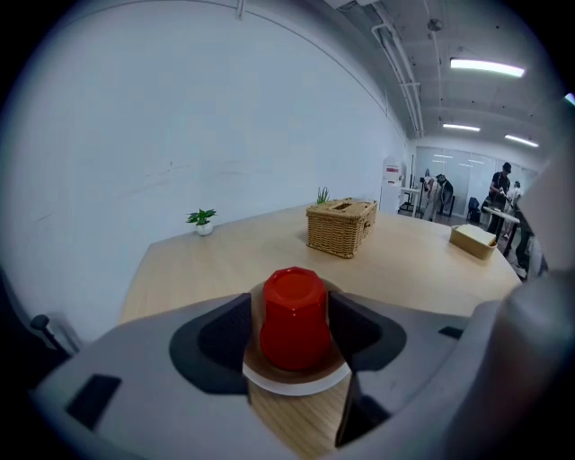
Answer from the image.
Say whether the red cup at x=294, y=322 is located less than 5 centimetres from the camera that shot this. Nope
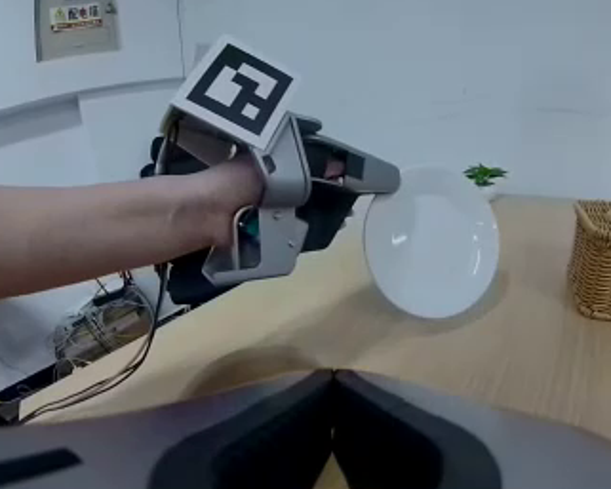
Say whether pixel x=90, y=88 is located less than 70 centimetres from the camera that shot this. Nope
